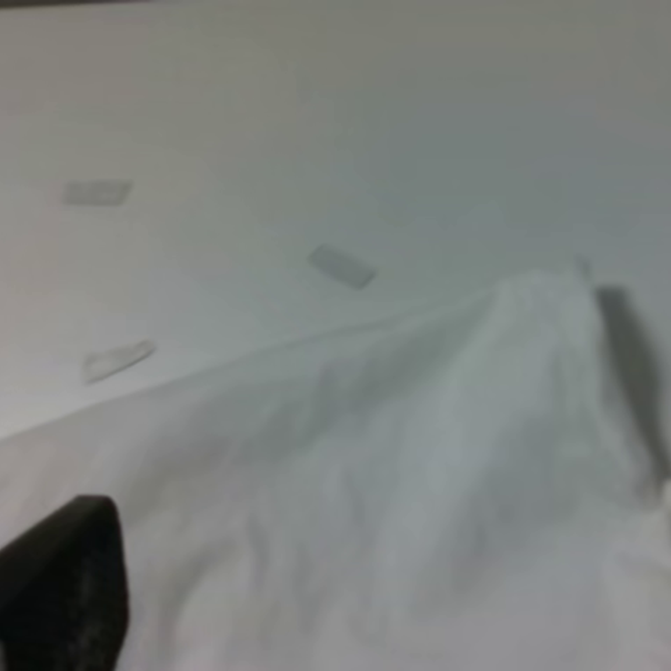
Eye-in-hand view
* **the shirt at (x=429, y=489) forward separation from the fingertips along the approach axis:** 18.0 centimetres
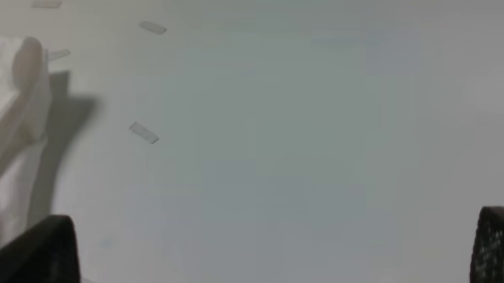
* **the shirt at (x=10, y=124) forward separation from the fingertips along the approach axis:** 28.9 centimetres
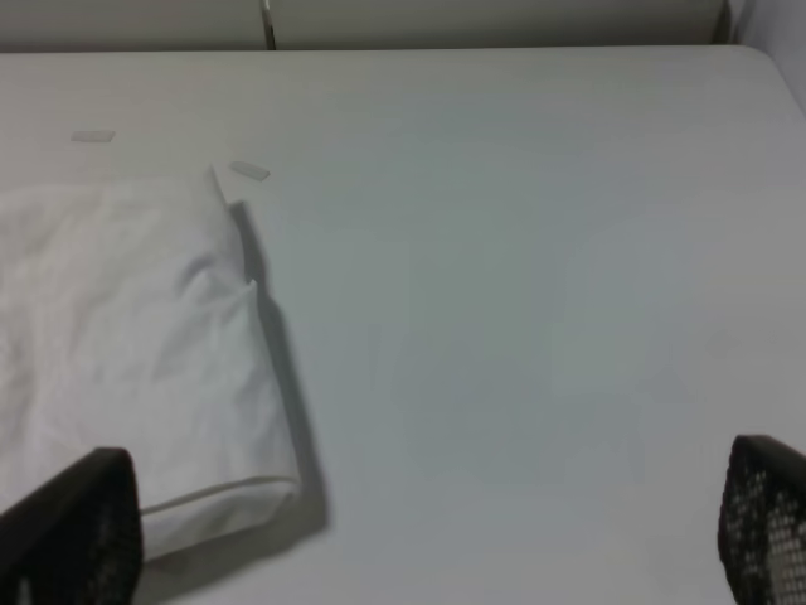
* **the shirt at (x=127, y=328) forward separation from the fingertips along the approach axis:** 28.2 centimetres
